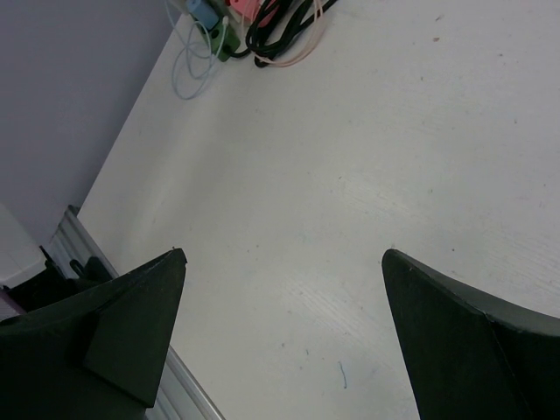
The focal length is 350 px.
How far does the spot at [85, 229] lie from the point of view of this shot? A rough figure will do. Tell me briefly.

Roughly 70 cm.

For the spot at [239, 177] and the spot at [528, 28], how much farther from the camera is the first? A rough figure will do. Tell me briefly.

About 17 cm further away.

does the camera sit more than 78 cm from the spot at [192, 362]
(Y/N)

N

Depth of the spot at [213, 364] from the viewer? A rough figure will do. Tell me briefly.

Somewhere near 43 cm.

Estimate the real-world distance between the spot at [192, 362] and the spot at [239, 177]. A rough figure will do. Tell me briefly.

Close to 26 cm.

